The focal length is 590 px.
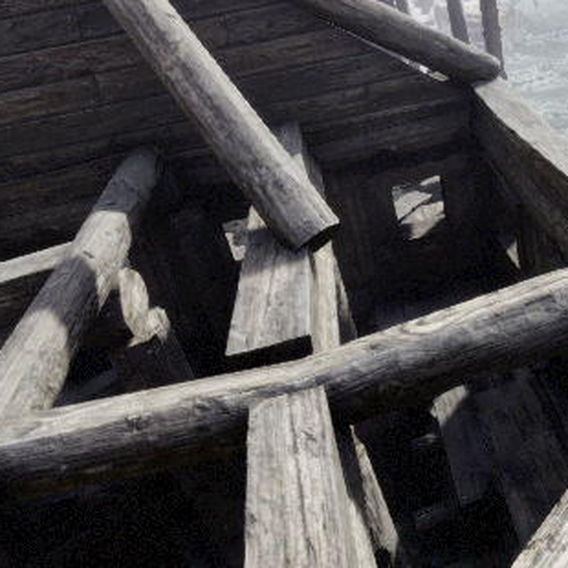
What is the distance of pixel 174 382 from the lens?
5.78 metres

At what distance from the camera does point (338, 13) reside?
6.11 metres

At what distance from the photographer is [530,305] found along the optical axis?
3.00 m

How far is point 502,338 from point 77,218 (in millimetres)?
5814

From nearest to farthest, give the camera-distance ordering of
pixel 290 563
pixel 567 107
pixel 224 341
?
pixel 290 563 < pixel 224 341 < pixel 567 107

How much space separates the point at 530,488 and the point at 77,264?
4.52 metres

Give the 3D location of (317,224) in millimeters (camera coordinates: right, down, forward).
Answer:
(254, -434, 4197)

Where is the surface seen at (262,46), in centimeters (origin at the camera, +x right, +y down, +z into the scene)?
(-23, -267, 646)

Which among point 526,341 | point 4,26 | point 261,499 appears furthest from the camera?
point 4,26

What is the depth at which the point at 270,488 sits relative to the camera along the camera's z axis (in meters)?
2.75

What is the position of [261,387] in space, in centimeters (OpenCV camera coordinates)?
(-9, 52, 323)

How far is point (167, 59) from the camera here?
15.1ft

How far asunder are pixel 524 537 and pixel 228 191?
16.6ft

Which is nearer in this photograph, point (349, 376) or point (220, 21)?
point (349, 376)

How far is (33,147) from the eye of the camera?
720 cm

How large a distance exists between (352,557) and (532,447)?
4197 mm

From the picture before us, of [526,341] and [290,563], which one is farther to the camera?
[526,341]

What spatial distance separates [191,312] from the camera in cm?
859

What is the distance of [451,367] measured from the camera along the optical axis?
10.1ft

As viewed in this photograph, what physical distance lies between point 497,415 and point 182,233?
435 cm

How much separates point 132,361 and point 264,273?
188cm

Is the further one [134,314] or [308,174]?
[308,174]

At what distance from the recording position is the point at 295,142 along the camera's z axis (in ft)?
20.5
